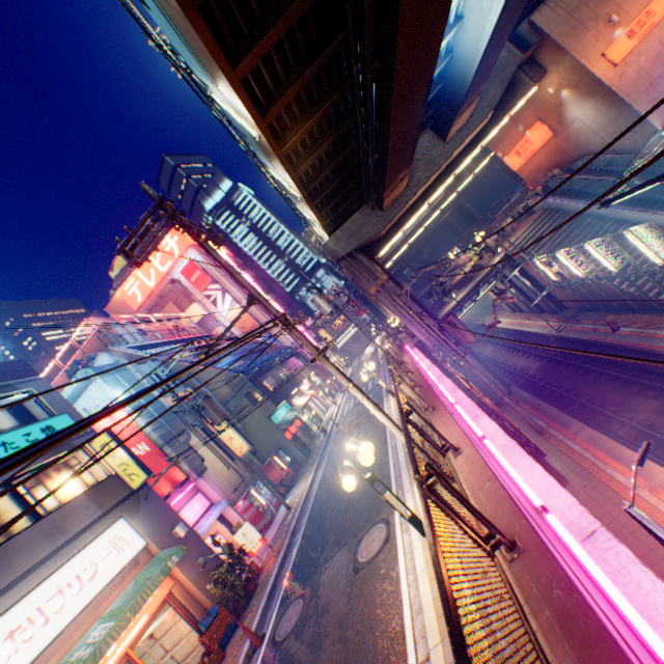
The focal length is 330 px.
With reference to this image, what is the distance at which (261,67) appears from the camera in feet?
24.8

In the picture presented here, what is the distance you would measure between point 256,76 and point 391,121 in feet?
16.7

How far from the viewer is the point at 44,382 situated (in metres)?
13.3

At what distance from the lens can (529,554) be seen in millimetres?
3449

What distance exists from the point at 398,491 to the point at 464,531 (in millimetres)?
6445

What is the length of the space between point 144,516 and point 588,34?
32198 millimetres

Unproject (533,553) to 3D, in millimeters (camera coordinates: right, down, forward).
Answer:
(2080, 2283, 3422)

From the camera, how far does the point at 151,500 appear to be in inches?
502

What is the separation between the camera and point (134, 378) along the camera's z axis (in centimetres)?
1942

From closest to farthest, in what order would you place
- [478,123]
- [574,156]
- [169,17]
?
[169,17], [478,123], [574,156]

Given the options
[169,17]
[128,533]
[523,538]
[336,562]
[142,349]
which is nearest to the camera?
[523,538]

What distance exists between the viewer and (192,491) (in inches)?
690

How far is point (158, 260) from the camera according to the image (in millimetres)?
47312

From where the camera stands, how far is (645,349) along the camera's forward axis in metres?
15.1

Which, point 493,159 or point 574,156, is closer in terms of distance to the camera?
point 574,156

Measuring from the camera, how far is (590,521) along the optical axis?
4055mm

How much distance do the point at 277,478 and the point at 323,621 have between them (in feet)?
49.6

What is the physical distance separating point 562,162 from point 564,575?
31203 mm

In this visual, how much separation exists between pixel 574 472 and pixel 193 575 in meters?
14.7

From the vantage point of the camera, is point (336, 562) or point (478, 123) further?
point (478, 123)

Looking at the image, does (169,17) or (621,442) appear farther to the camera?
(621,442)

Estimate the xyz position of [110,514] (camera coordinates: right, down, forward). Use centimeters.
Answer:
(-752, 618, 1127)

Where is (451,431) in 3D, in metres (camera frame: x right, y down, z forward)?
(2.51, 2.07, 6.95)
